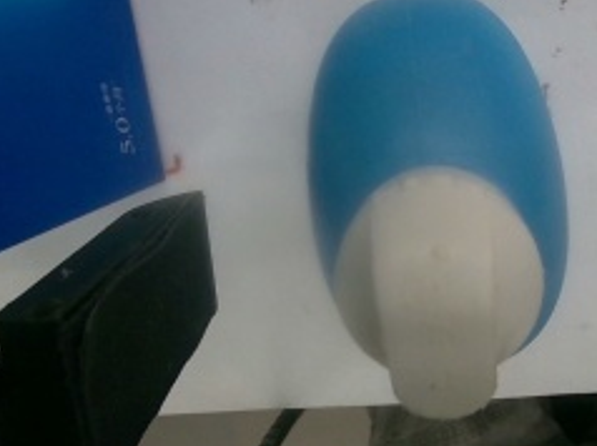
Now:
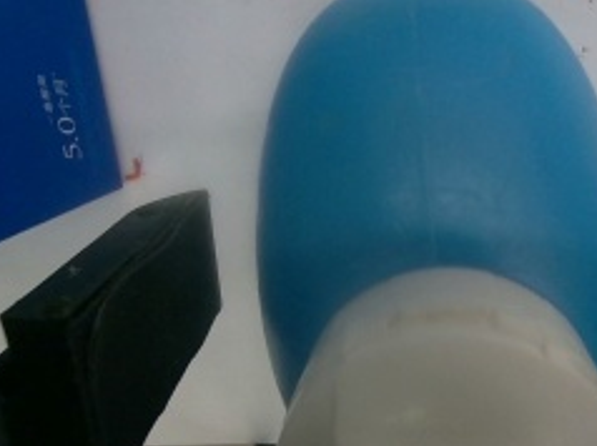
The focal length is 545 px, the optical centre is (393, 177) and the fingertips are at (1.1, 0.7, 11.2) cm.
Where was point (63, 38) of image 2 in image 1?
[118, 52]
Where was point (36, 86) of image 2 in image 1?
[98, 92]
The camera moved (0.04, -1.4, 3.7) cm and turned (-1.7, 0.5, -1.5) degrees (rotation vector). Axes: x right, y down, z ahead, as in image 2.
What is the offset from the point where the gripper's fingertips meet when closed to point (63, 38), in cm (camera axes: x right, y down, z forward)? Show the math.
Same point in image 1: (118, 52)
Lens distortion: small
Corrected for the turn = (118, 52) rotated by (1.7, -0.5, 1.5) degrees = (114, 27)
Parallax in x = 114 - 63 = 51 px
Pixels from centre = 114 - 393 = -279 px
Depth = (focal length · move right - pixels from centre · move ahead) / parallax = (545 · 0.04 - (-279) · 3.7) / 51 = (21.8 - (-1032.3)) / 51 = 1054.1 / 51 = 20.7 cm
Right of the camera = (x - centre x) · depth / focal length = (63 - 393) · 20.7 / 545 = -12.5 cm
Down from the camera = (y - centre y) · depth / focal length = (38 - 177) · 20.7 / 545 = -5.3 cm
From the fingertips = (right, down, depth) - fingertips = (-12.5, -5.3, 20.7) - (1.1, 0.7, 11.2) = (-13.6, -6.0, 9.5) cm
If I closed now, would that point be between the fingertips? no
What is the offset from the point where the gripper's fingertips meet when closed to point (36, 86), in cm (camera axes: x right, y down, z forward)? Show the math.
Same point in image 1: (98, 92)
Lens distortion: small
Corrected for the turn = (98, 92) rotated by (1.7, -0.5, 1.5) degrees = (93, 67)
Parallax in x = 93 - 36 = 57 px
Pixels from centre = 93 - 393 = -300 px
Depth = (focal length · move right - pixels from centre · move ahead) / parallax = (545 · 0.04 - (-300) · 3.7) / 57 = (21.8 - (-1110)) / 57 = 1131.8 / 57 = 19.9 cm
Right of the camera = (x - centre x) · depth / focal length = (36 - 393) · 19.9 / 545 = -13.0 cm
Down from the camera = (y - centre y) · depth / focal length = (86 - 177) · 19.9 / 545 = -3.3 cm
From the fingertips = (right, down, depth) - fingertips = (-13.0, -3.3, 19.9) - (1.1, 0.7, 11.2) = (-14.1, -4.0, 8.7) cm
If I closed now, would that point be between the fingertips? no
